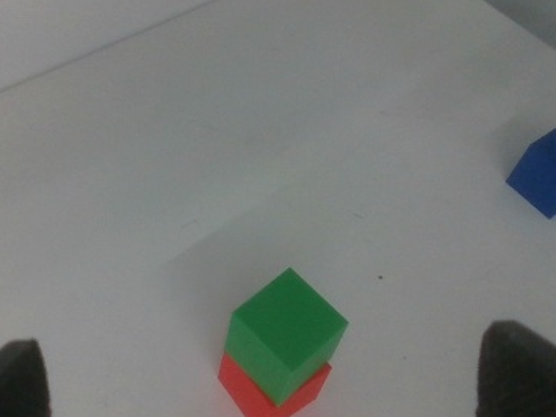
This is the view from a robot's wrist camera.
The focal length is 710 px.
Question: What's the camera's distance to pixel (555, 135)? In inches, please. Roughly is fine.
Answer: 25 in or so.

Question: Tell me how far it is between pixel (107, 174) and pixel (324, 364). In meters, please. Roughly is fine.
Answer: About 0.26 m apart.

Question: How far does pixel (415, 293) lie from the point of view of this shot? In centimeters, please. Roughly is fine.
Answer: Pixel (415, 293) sits about 56 cm away.

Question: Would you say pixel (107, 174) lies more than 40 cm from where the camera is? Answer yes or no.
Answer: yes

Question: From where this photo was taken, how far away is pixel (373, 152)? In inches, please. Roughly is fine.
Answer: Approximately 26 in.

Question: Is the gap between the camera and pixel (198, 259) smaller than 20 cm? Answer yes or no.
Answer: no

